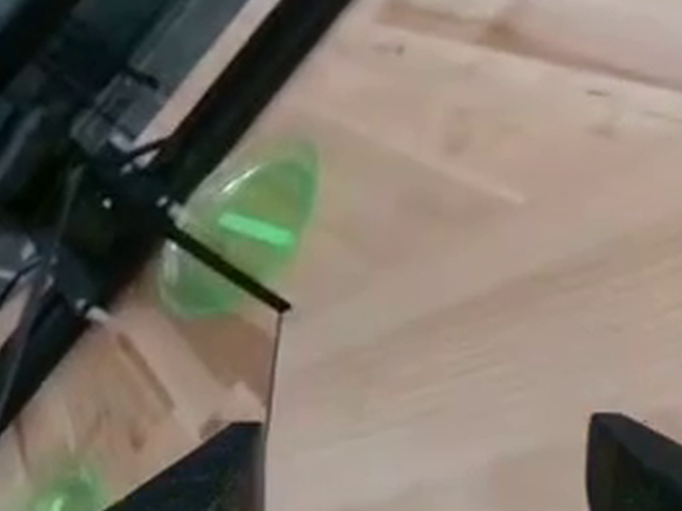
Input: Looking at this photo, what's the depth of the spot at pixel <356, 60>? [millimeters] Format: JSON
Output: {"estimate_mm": 671}
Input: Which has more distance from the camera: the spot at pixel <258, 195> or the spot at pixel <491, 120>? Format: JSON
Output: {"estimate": "spot at pixel <258, 195>"}
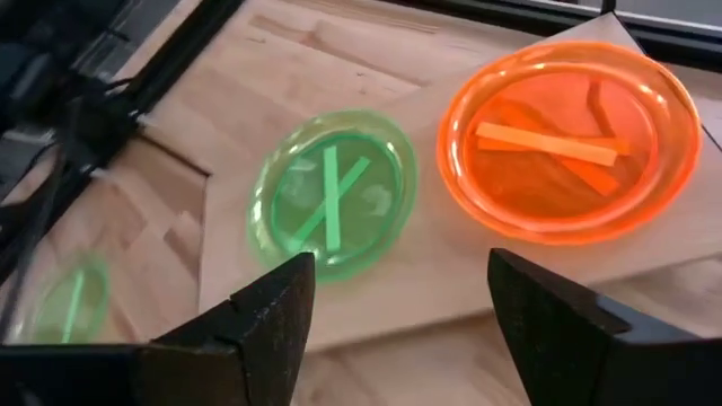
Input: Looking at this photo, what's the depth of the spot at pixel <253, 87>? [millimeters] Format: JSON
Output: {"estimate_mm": 506}
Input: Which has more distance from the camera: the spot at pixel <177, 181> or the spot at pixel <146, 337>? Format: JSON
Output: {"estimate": "spot at pixel <177, 181>"}
